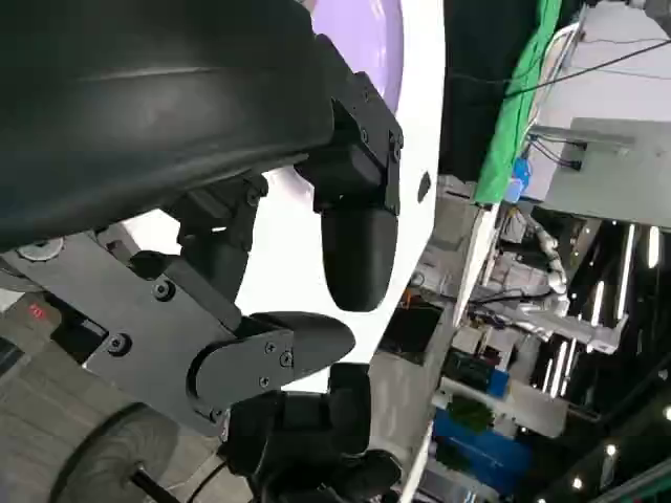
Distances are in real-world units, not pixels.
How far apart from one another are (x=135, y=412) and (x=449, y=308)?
2.235 m

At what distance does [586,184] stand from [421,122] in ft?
3.379

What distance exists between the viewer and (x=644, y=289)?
4.601 m

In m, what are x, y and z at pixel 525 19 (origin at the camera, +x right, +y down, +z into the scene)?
(0.339, -0.432, 0.751)

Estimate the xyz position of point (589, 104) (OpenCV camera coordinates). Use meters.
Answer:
(1.242, -0.748, 2.042)

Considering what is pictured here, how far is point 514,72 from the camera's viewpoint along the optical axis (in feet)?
2.702

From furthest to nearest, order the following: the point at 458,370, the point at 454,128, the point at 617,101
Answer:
1. the point at 458,370
2. the point at 617,101
3. the point at 454,128

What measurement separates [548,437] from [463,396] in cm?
109.8

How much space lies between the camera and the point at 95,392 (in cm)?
121.5

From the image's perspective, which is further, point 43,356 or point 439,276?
point 439,276

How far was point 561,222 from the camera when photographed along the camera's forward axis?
270.0 cm

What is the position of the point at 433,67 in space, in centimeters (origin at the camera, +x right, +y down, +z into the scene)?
(13.2, -26.6, 58.6)

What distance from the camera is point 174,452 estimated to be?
1.592 metres

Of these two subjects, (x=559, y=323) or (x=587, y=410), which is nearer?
(x=559, y=323)

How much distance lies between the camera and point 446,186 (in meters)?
1.112

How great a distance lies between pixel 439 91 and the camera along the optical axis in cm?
64.9

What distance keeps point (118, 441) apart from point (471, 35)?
4.972ft

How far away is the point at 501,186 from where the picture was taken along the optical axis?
40.81 inches

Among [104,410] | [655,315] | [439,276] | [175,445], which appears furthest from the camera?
[655,315]

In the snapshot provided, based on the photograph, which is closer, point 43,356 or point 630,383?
point 43,356

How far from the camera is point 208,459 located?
1.829 m

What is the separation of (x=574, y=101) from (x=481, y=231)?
4.277 ft

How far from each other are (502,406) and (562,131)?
4.738 m
